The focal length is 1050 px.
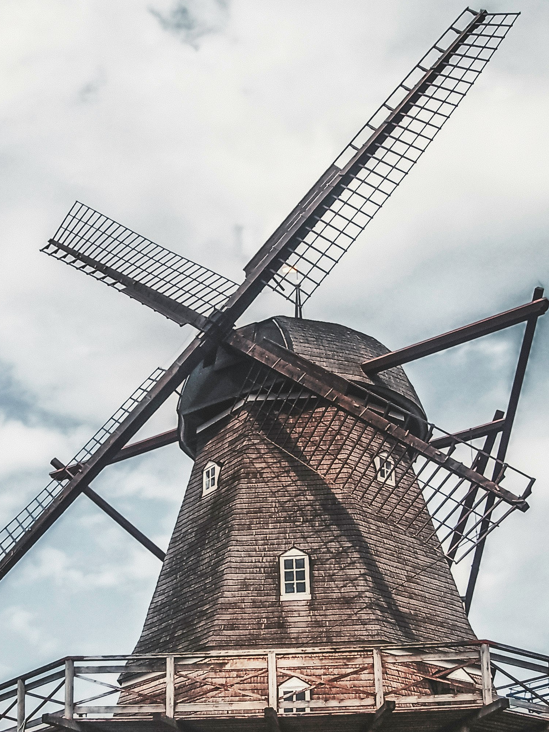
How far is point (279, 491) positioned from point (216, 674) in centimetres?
293

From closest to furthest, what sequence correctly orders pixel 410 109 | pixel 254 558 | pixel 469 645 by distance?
pixel 469 645, pixel 254 558, pixel 410 109

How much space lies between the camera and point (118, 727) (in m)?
11.1

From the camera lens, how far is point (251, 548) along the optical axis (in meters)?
13.8

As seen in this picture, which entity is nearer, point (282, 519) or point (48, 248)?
point (282, 519)

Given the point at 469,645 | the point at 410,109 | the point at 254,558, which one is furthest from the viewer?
the point at 410,109

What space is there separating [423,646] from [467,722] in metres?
0.97

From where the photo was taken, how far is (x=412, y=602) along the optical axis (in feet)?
45.2

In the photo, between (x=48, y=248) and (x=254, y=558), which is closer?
(x=254, y=558)

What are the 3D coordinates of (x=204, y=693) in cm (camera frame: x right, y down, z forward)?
(-82, 385, 1222)

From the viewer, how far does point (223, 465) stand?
15.4m

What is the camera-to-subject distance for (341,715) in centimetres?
1072

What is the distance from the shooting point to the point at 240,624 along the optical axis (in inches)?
511

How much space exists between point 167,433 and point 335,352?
3493 millimetres

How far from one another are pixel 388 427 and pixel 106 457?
4.53 metres

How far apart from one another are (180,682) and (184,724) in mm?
1207

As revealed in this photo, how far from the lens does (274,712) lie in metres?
10.4

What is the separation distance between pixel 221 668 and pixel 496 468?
4969mm

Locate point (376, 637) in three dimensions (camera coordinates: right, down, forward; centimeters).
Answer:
(123, 329, 1269)

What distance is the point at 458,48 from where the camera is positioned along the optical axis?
1714 centimetres

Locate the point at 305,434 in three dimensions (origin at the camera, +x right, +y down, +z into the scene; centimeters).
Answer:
(45, 99, 1516)

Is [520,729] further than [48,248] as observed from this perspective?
No

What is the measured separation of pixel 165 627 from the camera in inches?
553
